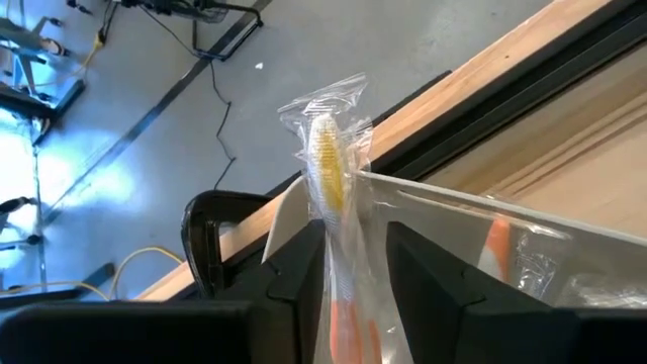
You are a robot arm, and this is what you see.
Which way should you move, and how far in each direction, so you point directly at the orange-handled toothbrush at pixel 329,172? 0.9cm left / 2.2cm up
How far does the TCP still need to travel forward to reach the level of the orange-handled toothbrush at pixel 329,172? roughly 0.7cm
